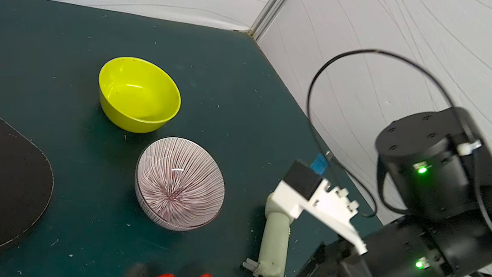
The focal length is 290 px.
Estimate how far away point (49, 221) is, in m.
0.291
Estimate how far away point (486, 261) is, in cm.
19.7
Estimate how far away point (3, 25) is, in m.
0.393
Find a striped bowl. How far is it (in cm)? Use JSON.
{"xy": [179, 180], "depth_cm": 38.6}
